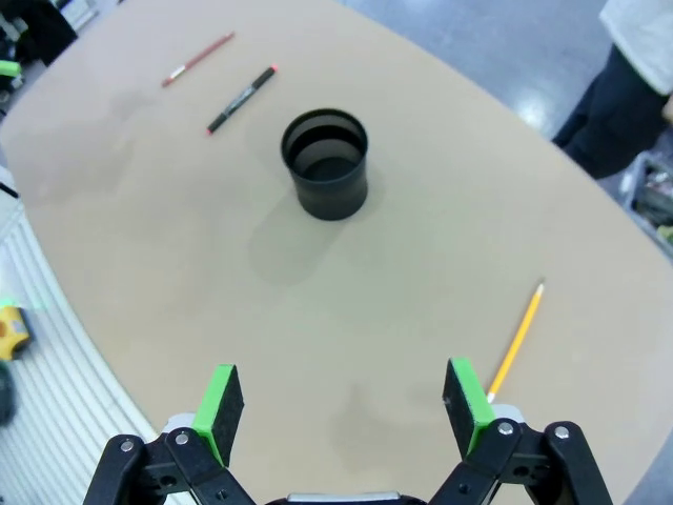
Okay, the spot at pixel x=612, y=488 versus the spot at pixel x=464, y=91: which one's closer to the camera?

The closer one is the spot at pixel x=612, y=488.

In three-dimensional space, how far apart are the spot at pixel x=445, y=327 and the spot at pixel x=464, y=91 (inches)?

12.3 inches or so.

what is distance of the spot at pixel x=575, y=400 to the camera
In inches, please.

13.9 inches, roughly.

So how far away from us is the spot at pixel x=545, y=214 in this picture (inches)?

Looks like 16.1 inches.

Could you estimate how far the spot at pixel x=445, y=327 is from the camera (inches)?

Roughly 15.3 inches from the viewpoint.

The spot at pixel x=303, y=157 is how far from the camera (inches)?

16.1 inches, roughly.

